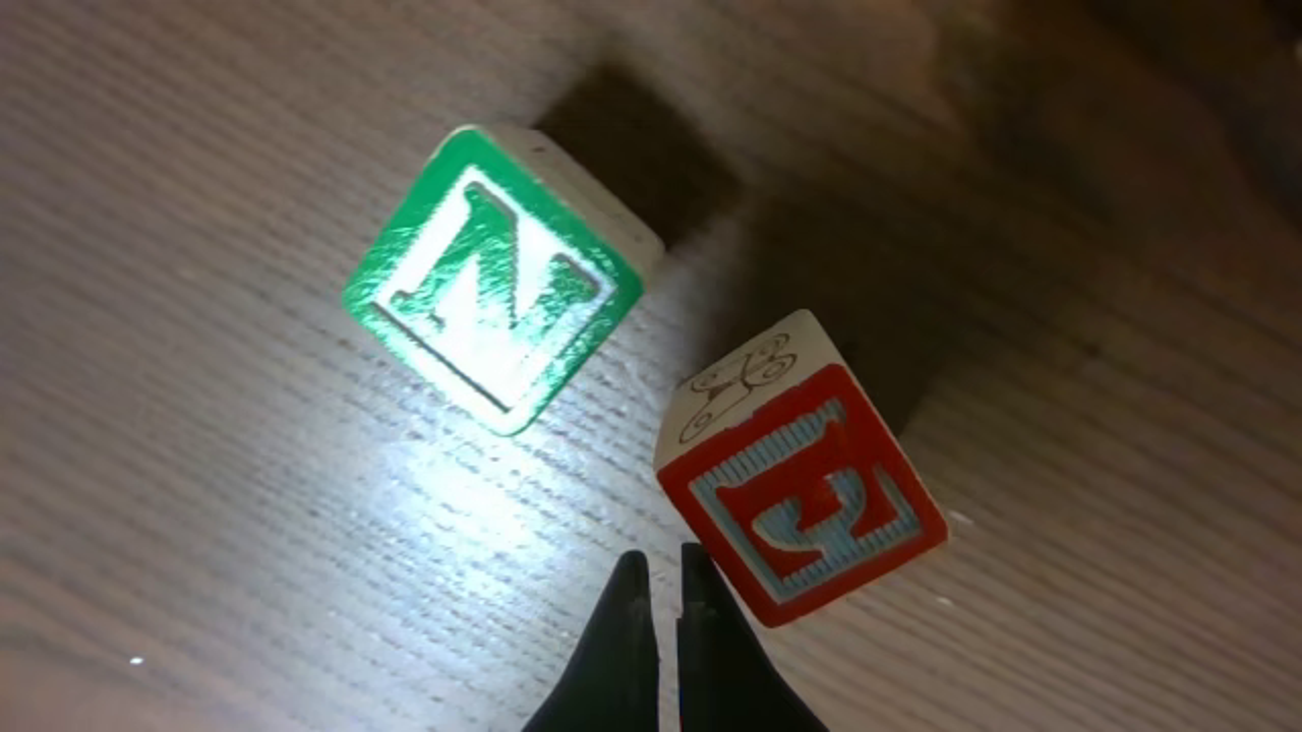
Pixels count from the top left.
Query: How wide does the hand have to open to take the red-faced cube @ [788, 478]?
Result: That'd be about 2.8 centimeters.
